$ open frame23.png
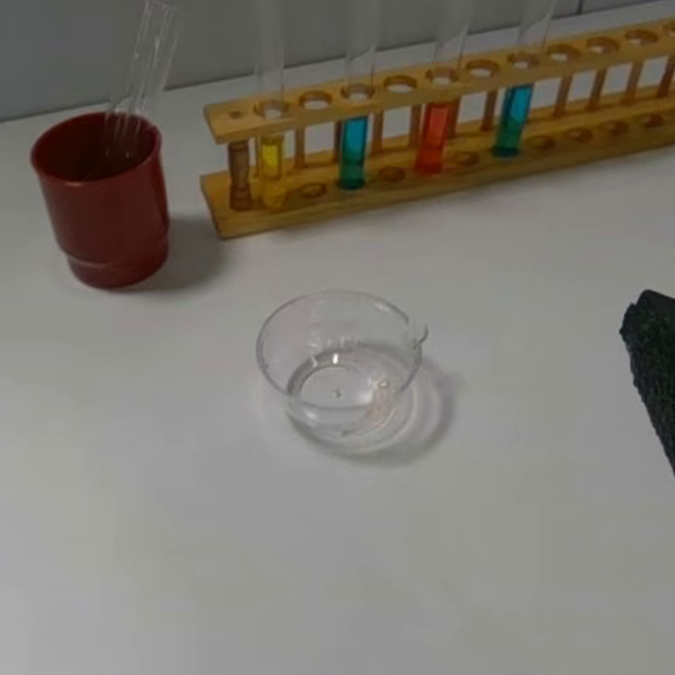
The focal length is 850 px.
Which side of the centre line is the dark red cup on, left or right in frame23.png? Left.
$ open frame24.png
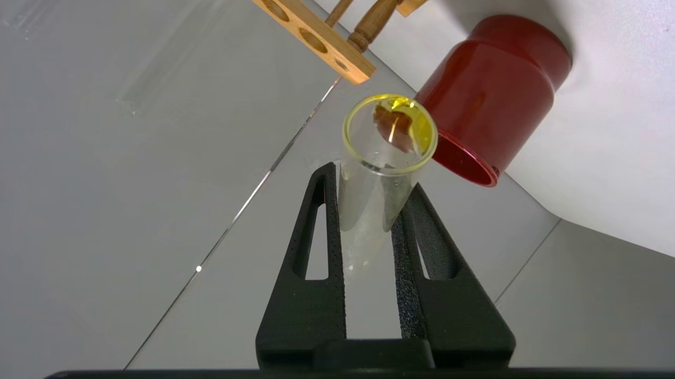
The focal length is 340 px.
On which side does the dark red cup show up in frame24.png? Right.
